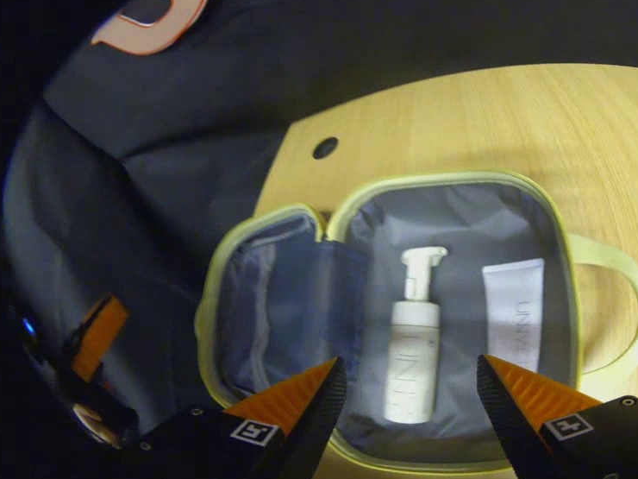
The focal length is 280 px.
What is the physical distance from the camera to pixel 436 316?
0.731 ft

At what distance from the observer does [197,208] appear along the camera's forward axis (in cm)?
70.2

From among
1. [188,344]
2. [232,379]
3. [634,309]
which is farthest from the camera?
[188,344]

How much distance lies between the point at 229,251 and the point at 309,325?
0.21m

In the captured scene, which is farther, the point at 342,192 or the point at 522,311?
the point at 342,192

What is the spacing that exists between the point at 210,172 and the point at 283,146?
0.618 ft

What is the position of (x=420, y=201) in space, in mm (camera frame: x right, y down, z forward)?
(102, -45, 269)

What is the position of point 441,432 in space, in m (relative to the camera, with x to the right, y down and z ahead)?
(0.093, 0.201, 0.177)

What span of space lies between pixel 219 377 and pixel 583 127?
2.064ft

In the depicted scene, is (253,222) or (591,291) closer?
(591,291)

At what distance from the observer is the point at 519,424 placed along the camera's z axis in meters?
0.06

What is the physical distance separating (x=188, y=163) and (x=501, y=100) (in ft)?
2.07

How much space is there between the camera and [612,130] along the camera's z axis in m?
0.18

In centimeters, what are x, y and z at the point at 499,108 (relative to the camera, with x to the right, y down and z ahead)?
(24.3, -22.4, 30.0)

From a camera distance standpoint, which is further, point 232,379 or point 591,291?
point 232,379

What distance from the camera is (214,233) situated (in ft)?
2.63

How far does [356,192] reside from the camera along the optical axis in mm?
289

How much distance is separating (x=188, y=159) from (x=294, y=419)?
0.62 m

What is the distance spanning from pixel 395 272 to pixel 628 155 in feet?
1.13

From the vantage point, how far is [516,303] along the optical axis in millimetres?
187

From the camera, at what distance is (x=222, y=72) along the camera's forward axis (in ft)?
1.22

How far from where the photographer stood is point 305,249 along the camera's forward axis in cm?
33.9

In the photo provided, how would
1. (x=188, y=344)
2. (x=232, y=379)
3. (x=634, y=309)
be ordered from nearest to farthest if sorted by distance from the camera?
1. (x=634, y=309)
2. (x=232, y=379)
3. (x=188, y=344)
